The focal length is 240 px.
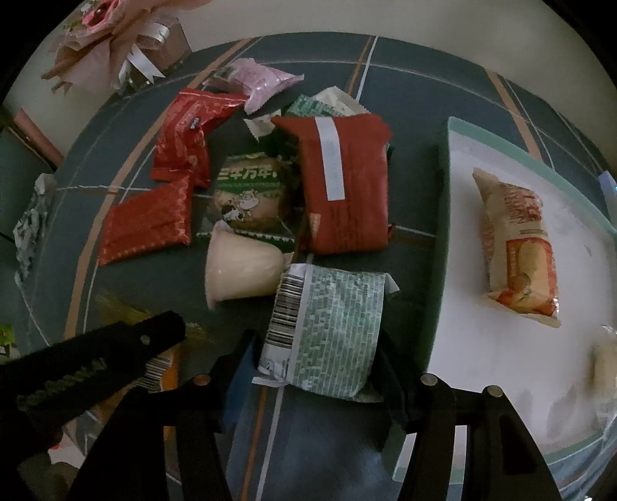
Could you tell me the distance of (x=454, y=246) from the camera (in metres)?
0.127

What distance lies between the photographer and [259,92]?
162mm

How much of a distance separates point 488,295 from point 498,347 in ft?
0.140

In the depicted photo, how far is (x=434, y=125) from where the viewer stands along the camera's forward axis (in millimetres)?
158

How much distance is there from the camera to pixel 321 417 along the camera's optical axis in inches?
4.36

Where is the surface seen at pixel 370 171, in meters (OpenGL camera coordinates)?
(0.026, 0.045, -0.099)

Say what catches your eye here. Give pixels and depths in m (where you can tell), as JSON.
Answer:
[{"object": "beige-and-orange snack bag", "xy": [521, 247]}, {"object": "pale pudding cup", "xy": [243, 270], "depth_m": 0.108}, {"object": "green cookie packet", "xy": [251, 193], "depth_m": 0.131}, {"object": "dark red pack", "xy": [347, 181], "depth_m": 0.101}, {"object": "bouquet", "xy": [116, 46]}, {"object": "white tray", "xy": [463, 328], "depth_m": 0.114}]

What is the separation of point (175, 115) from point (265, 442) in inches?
9.23

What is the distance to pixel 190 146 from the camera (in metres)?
0.143

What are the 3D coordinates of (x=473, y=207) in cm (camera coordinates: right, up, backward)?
(11.1, 4.4, -13.2)

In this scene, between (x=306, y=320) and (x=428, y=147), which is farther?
(x=428, y=147)

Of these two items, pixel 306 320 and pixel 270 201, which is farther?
pixel 270 201

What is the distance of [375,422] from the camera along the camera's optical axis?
0.107 meters

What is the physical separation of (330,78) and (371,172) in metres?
0.181

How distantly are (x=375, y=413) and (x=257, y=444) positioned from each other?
0.070 metres

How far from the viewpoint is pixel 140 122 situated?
0.213m

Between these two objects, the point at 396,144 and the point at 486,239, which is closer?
the point at 486,239

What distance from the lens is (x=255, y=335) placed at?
10.6cm
